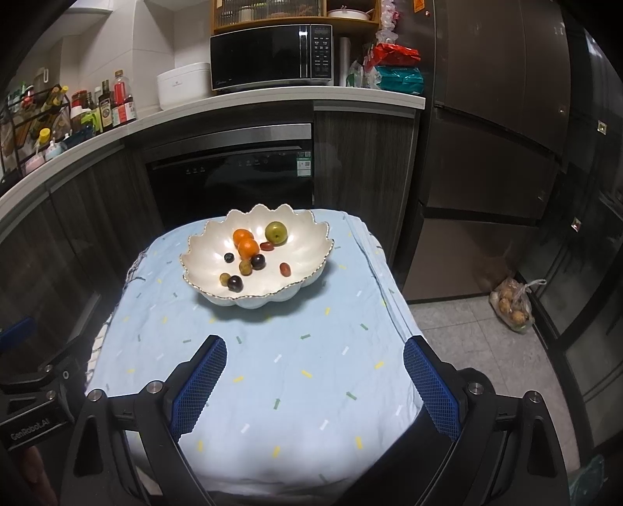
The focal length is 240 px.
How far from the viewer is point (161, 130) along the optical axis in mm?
561

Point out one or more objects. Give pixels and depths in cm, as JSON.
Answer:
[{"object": "blue cloth", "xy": [292, 374], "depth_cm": 30.0}, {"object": "green apple", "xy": [277, 232], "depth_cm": 49.0}, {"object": "scalloped white bowl", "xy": [312, 238], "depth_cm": 48.4}]

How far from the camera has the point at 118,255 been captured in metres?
0.576

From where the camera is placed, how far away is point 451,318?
933 mm

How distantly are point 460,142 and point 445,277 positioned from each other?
0.551 metres

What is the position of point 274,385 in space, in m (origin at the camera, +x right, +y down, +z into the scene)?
(-0.054, 0.155, 0.286)

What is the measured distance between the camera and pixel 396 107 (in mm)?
573

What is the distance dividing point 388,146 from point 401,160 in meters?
0.070

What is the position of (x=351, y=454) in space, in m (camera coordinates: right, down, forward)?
(0.043, 0.215, 0.213)

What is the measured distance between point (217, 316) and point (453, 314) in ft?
3.239

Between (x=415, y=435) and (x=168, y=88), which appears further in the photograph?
(x=168, y=88)

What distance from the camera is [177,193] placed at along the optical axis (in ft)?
2.367

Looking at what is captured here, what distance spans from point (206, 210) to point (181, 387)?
2.724ft

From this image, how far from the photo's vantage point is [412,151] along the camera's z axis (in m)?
0.671

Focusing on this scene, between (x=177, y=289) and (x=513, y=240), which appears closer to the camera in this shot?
(x=177, y=289)

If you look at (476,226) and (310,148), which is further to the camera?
(476,226)

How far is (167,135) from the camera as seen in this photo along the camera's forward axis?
57.8 cm

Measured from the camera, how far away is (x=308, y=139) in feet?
2.117
